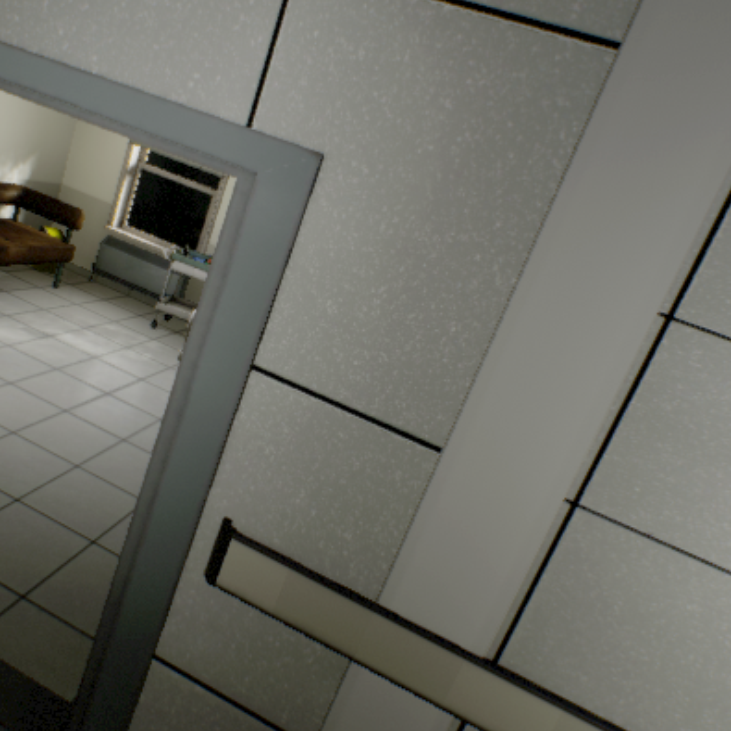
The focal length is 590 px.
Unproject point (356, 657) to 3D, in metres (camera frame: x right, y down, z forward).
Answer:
(-0.04, 0.78, 1.66)

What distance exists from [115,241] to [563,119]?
670 cm

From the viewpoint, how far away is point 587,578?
154 centimetres

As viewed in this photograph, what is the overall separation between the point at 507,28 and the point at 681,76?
373 mm

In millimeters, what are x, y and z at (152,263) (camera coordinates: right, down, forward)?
(-2585, -1242, 6844)

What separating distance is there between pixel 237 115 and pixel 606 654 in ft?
5.34

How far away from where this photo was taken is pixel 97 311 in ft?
20.3

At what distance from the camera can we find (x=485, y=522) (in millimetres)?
1534

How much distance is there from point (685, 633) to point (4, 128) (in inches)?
277

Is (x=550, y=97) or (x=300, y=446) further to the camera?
(x=300, y=446)

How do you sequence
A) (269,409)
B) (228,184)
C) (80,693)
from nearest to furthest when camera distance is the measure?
1. (269,409)
2. (80,693)
3. (228,184)

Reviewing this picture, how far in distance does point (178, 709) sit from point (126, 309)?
18.0 feet

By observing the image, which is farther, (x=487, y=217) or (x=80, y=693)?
(x=80, y=693)

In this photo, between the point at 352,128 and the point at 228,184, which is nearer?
the point at 352,128

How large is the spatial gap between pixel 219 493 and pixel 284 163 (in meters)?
0.93

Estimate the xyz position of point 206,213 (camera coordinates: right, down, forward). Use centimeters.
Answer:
(-193, -184, 685)

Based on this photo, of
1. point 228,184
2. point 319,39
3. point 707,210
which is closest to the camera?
point 707,210

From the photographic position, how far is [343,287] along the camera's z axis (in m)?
1.51

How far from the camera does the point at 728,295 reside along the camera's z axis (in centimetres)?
135

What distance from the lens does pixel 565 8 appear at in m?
1.29

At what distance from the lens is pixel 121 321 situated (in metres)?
6.21

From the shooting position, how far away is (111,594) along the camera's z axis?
1833mm

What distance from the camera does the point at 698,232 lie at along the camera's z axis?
1315 mm
